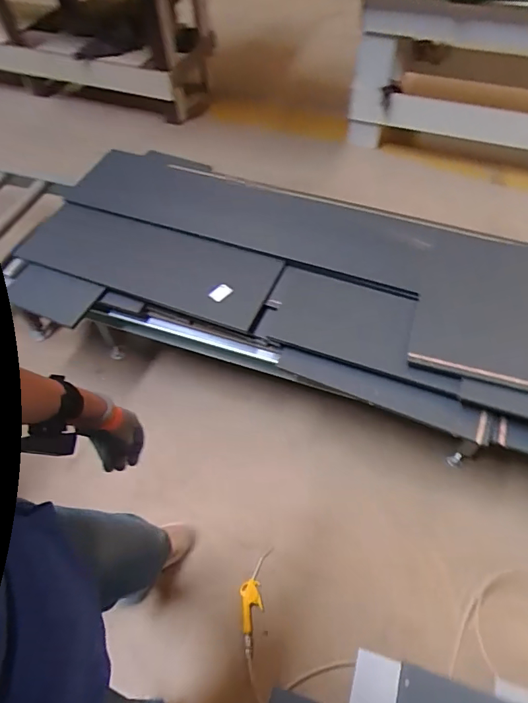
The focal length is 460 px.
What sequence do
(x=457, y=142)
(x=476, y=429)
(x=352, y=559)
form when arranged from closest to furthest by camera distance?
(x=476, y=429), (x=352, y=559), (x=457, y=142)

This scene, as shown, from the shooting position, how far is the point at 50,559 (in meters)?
0.49

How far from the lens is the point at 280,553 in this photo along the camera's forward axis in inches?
54.52

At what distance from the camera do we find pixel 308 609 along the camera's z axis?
1.27 metres

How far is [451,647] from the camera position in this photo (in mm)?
1214

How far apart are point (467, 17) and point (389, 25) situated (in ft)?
1.10

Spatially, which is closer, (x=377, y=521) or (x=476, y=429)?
(x=476, y=429)

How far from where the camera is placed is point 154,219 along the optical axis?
5.338 feet

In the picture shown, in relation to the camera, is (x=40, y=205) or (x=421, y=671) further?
(x=40, y=205)

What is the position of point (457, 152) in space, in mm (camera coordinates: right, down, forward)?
(1015, -1046, 2418)

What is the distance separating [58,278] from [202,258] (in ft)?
1.57

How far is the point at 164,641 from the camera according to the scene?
4.215 feet

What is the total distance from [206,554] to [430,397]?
0.80 metres

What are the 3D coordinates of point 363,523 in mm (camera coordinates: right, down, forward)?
(314, 542, 1451)

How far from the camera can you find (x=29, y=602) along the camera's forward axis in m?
0.44

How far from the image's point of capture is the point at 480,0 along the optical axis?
1.91 meters

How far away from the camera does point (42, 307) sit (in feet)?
4.84

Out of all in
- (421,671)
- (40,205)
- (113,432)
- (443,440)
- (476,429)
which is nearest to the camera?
(113,432)

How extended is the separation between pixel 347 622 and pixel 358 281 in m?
0.99

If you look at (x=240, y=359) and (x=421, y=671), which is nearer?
(x=421, y=671)

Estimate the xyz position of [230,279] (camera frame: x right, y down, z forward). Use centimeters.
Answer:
(-10.5, -22.8, 145.6)

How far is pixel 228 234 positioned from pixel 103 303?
1.537ft

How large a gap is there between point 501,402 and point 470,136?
176.4 centimetres
